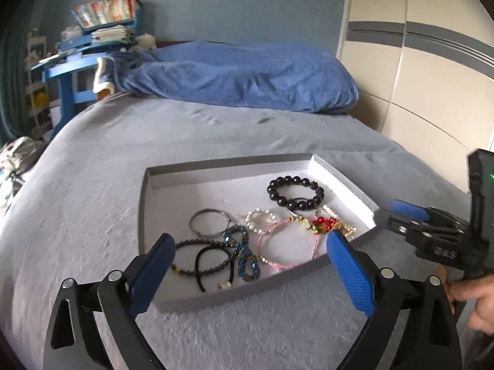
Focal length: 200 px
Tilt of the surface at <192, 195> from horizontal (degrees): 1 degree
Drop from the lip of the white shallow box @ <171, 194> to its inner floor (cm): 3.3 cm
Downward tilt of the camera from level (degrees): 35 degrees
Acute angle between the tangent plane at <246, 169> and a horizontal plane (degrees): 79 degrees
